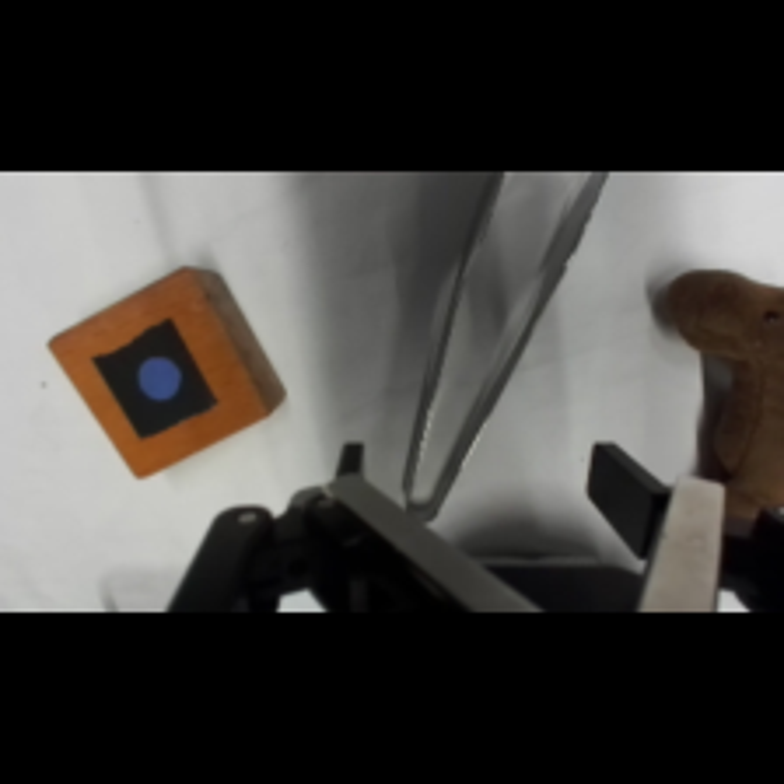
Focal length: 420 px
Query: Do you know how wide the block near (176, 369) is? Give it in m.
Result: 0.10 m
